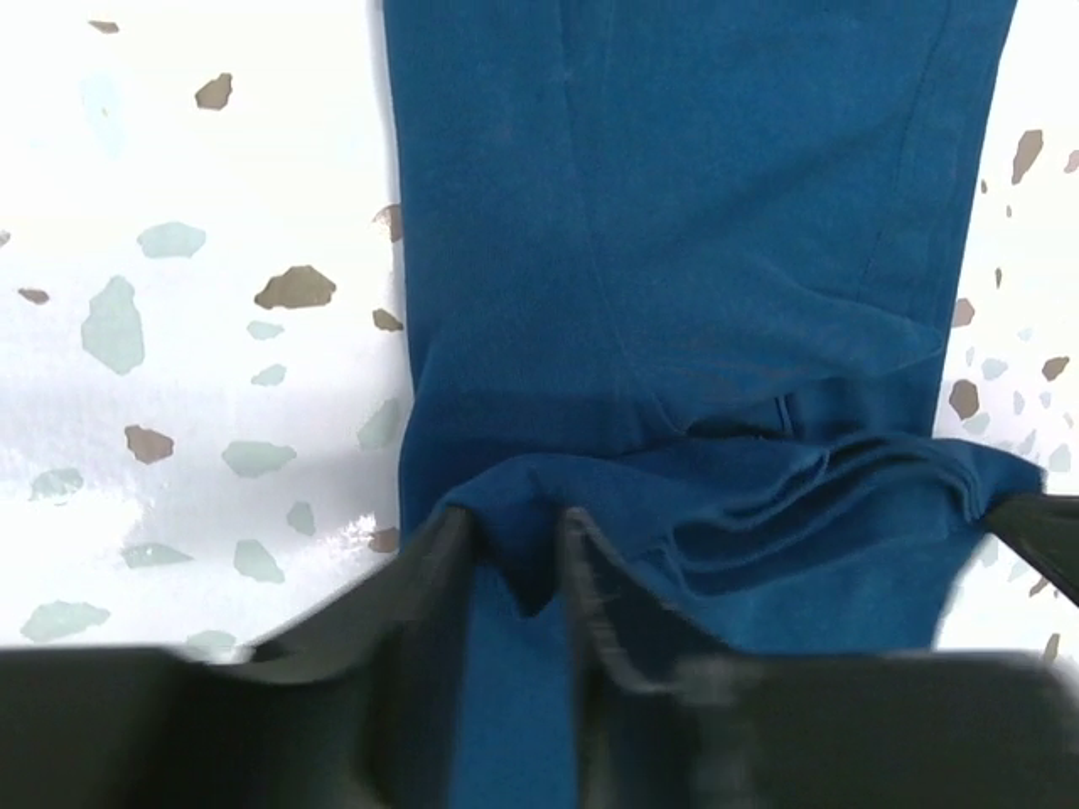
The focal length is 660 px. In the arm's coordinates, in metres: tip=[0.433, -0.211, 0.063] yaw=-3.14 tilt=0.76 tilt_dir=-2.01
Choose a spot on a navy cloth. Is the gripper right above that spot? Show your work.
Navy cloth: at (687, 211)
Spot straight below the gripper: (492, 499)
Offset right in the image ≈ 0.067 m
Offset up in the image ≈ 0.075 m
Image right, in the arm's axes = (cos(yaw), sin(yaw)) = (cos(-3.14), sin(-3.14)) = (-1.000, -0.002)
Image up, in the arm's axes = (-sin(yaw), cos(yaw)) = (0.002, -1.000)
Move = offset right × image right + offset up × image up = 0.067 × (-1.000, -0.002) + 0.075 × (0.002, -1.000) = (-0.067, -0.075) m
New position = tip + move = (0.433, -0.211) + (-0.067, -0.075) = (0.366, -0.286) m
Length of the move = √((-0.067)² + (-0.075)²) = 0.101 m
Lined up (within 0.02 m)? 0.101 ≥ 0.02, so no
